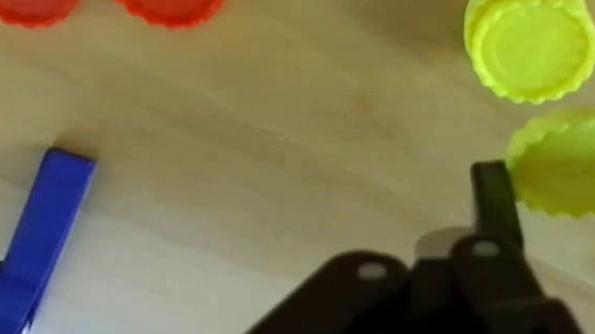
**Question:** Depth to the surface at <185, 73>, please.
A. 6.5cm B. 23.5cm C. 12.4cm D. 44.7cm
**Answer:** B

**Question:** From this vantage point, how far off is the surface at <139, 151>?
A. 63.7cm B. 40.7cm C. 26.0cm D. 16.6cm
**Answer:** C

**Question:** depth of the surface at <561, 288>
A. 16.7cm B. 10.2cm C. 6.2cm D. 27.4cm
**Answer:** D

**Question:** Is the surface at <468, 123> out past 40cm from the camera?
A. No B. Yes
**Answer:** A

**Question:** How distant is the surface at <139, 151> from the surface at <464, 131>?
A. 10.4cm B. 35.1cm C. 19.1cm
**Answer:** A

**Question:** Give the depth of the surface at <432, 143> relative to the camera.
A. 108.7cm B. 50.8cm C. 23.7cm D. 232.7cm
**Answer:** C

